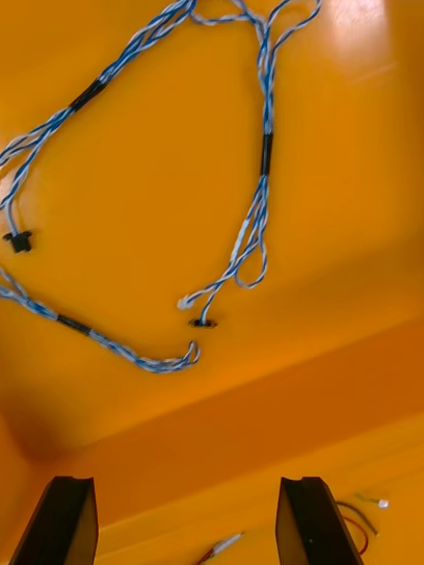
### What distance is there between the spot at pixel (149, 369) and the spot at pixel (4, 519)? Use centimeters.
11.0 centimetres

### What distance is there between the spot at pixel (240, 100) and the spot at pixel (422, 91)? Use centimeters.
8.7 centimetres

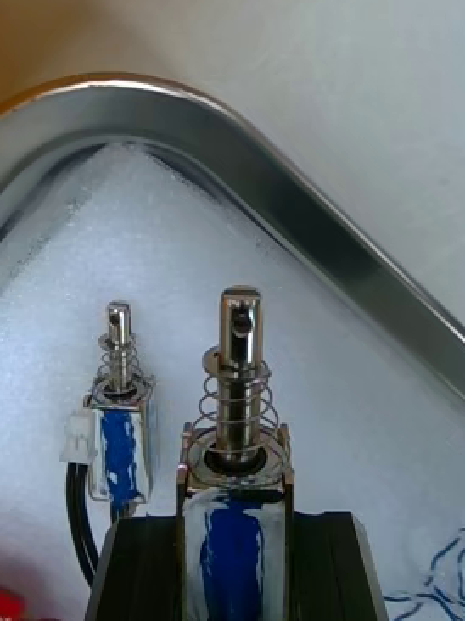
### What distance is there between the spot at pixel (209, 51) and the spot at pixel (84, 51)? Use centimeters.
2.8 centimetres

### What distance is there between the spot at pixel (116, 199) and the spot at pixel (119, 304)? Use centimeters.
2.7 centimetres

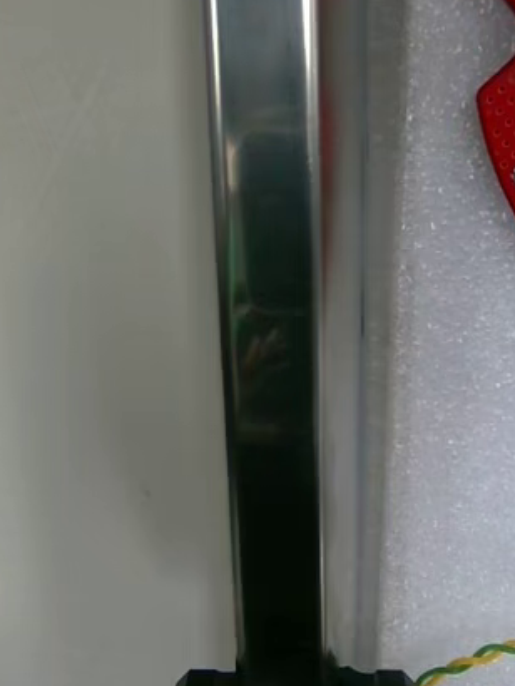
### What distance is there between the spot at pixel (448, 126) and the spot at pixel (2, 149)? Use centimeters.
6.8 centimetres

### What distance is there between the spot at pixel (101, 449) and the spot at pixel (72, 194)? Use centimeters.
4.3 centimetres

